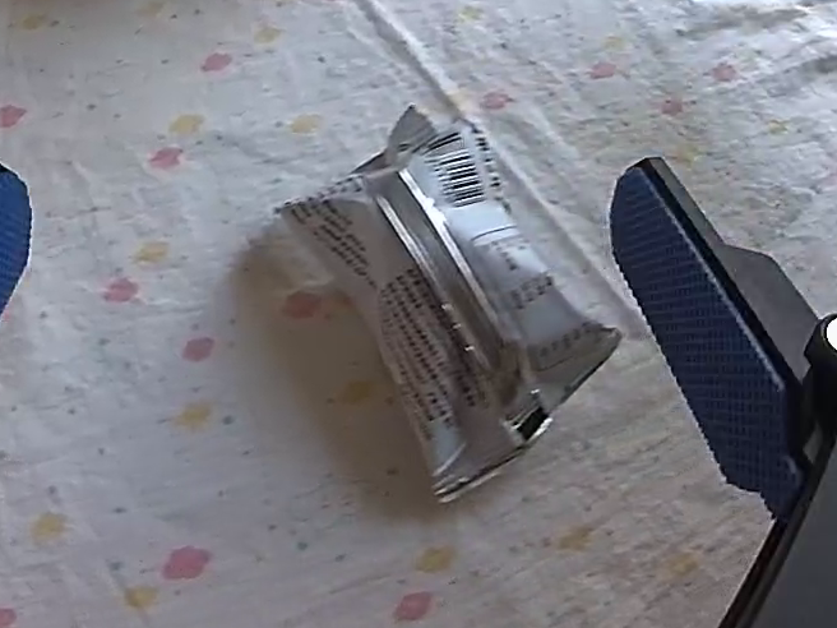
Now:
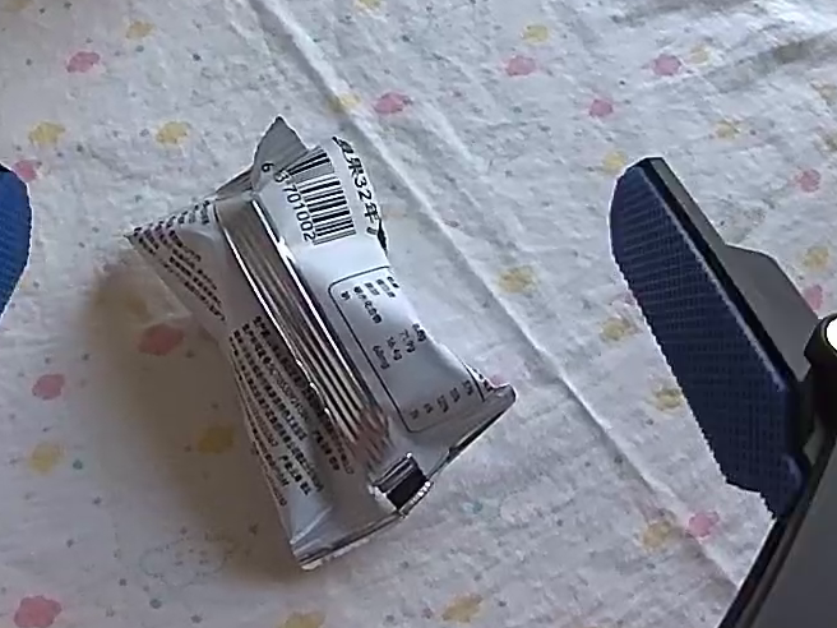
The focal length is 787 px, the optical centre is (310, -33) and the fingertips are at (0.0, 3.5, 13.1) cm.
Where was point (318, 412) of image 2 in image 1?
[461, 351]
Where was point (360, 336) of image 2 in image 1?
[498, 281]
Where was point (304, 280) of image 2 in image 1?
[451, 235]
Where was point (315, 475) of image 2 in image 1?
[456, 411]
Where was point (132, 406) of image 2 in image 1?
[277, 364]
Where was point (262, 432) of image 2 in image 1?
[411, 372]
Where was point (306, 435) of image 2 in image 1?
[450, 373]
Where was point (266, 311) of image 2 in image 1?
[417, 263]
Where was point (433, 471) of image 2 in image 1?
[551, 410]
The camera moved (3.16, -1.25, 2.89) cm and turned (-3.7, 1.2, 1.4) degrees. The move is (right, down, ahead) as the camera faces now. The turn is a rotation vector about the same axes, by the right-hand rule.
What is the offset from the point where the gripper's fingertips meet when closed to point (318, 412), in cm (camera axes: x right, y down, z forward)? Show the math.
In image 1: (461, 351)
Lens distortion: too large to triangulate
Depth ~ 13.9 cm
Right of the camera ~ 0.2 cm
Down from the camera ~ 8.9 cm
From the fingertips = (right, down, depth) - fingertips = (0.2, 8.9, 13.9) - (0.0, 3.5, 13.1) = (0.2, 5.4, 0.8) cm
Would the fingertips close on that exact spot? no
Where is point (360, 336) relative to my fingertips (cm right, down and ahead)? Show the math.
In image 1: (498, 281)
Lens distortion: too large to triangulate
Depth ~ 14.3 cm
Right of the camera ~ 1.0 cm
Down from the camera ~ 7.3 cm
From the fingertips = (right, down, depth) - fingertips = (1.0, 7.3, 14.3) - (0.0, 3.5, 13.1) = (1.0, 3.8, 1.2) cm
Would the fingertips close on that exact spot? no
